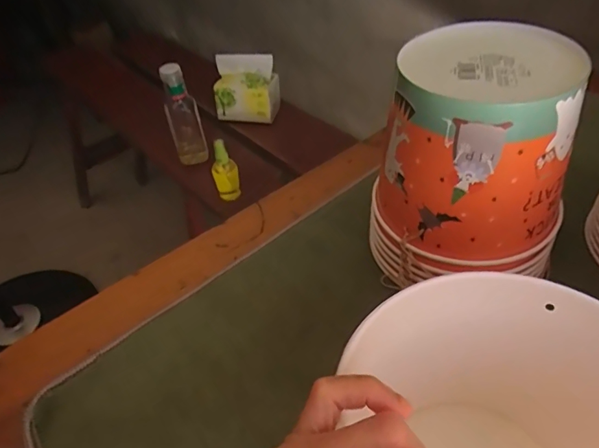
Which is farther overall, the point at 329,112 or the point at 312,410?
the point at 329,112

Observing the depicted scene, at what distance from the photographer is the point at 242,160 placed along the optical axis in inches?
47.00

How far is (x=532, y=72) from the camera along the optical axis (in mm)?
338

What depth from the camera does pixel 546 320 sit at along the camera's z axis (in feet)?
0.882

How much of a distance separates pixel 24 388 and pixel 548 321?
40.5 cm

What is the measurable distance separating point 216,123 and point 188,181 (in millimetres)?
148

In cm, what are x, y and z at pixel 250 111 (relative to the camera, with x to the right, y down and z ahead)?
(-11.1, -25.6, 106.4)

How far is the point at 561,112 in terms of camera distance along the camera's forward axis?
0.305 m

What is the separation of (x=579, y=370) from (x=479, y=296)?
7.3cm

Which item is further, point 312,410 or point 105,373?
point 105,373

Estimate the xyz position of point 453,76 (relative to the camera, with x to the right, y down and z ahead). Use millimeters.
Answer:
(116, -111, 351)

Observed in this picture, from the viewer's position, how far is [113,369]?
15.46 inches

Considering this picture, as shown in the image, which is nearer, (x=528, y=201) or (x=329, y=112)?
(x=528, y=201)

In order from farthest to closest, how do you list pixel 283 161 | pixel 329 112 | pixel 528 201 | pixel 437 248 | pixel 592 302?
pixel 329 112 > pixel 283 161 > pixel 437 248 > pixel 528 201 > pixel 592 302

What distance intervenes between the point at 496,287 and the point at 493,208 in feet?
0.318

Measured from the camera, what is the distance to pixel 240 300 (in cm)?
43.4

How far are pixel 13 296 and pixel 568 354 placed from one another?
134.5 cm

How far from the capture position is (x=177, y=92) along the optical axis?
0.878 meters

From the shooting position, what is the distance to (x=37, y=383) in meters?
0.399

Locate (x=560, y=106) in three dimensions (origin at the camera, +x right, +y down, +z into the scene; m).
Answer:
(0.169, -0.076, 0.302)

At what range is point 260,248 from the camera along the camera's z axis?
48.6cm

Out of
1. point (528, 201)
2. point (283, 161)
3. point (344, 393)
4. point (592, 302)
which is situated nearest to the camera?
point (344, 393)

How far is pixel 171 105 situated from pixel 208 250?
49.3 centimetres
